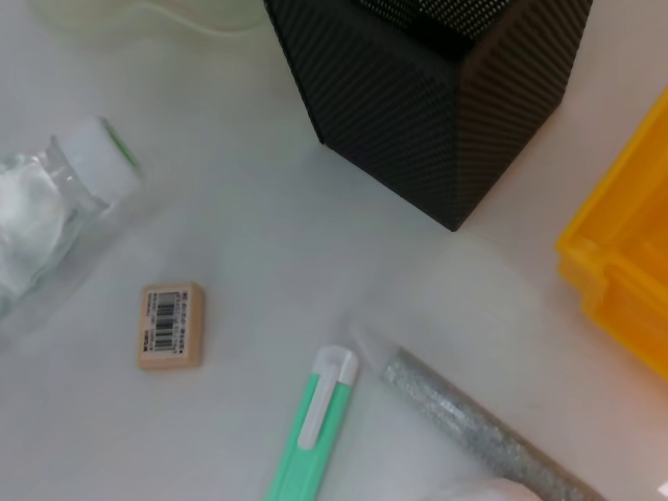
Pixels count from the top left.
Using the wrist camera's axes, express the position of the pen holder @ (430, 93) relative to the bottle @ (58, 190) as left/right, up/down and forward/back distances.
right: 5 inches, up: 1 inch, back: 4 inches
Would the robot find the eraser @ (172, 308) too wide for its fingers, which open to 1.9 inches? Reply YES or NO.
NO
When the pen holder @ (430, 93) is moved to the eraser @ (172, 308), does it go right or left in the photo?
left
